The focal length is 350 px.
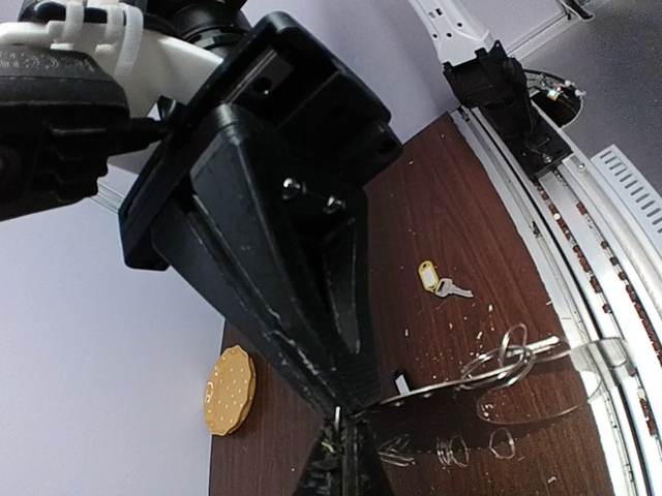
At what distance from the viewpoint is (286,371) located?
0.087 metres

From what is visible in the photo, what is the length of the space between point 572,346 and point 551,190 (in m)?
0.189

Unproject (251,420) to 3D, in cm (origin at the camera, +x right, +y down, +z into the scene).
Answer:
(-16.5, 30.0, 58.2)

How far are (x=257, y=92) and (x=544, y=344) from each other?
331 mm

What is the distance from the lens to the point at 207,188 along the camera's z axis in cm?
8.4

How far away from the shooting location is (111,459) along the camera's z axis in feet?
1.574

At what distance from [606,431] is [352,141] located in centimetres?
31.1

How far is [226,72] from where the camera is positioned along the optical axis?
85 millimetres

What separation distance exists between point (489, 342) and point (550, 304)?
7.7cm

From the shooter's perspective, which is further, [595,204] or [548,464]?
[595,204]

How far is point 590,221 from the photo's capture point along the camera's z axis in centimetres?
31.1

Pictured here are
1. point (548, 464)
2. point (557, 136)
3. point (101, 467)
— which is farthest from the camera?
point (101, 467)

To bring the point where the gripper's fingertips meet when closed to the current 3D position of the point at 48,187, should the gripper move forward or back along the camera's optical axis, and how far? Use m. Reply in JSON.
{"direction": "back", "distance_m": 0.034}

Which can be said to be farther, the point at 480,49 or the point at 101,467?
the point at 101,467

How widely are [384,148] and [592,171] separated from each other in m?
0.351

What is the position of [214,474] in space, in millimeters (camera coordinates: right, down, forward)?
(-258, 442, 584)

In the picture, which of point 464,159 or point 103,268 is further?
point 103,268

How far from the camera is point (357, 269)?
0.110 meters

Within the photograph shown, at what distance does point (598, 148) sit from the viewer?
0.327 m

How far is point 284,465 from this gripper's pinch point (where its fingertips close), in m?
0.470

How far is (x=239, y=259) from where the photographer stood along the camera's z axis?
0.275 ft

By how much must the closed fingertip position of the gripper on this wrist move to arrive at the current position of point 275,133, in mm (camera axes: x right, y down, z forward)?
(-20, -88, 1)

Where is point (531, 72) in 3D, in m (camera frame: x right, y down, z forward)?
(0.307, -0.300, 0.451)

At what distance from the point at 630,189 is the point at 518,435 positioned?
0.924 ft

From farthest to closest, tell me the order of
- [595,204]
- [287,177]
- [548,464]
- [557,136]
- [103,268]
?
[103,268]
[557,136]
[595,204]
[548,464]
[287,177]

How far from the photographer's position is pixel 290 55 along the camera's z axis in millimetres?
84

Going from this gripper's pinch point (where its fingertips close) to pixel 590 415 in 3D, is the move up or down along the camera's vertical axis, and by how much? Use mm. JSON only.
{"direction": "down", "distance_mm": 88}
